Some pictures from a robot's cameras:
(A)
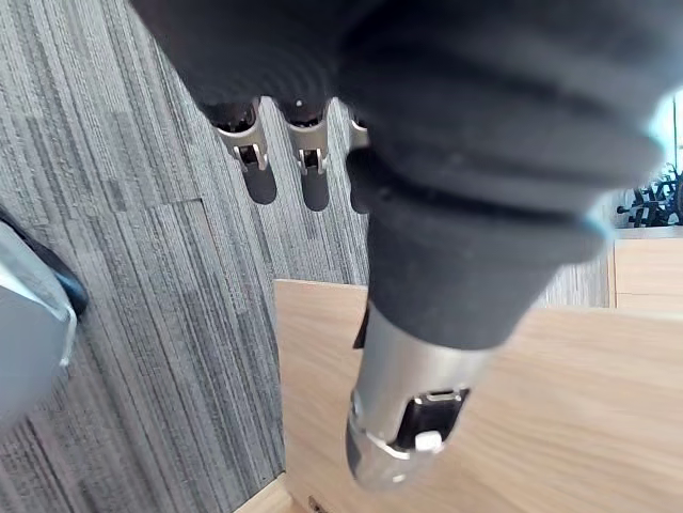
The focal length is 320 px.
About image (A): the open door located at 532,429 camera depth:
28 cm
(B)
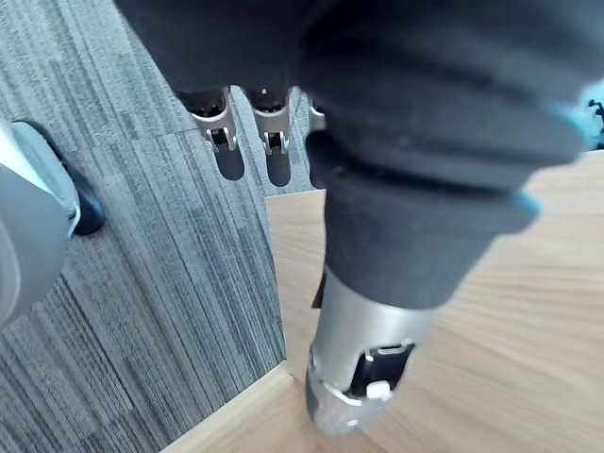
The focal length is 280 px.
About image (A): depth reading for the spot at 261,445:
66 cm
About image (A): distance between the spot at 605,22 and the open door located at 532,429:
32 cm
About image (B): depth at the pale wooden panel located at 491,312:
29 cm
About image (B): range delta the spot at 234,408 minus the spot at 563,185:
40 cm
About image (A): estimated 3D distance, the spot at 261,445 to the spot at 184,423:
17 cm
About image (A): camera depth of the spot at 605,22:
4 cm
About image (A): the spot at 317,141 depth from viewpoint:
15 cm
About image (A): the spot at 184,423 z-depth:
56 cm
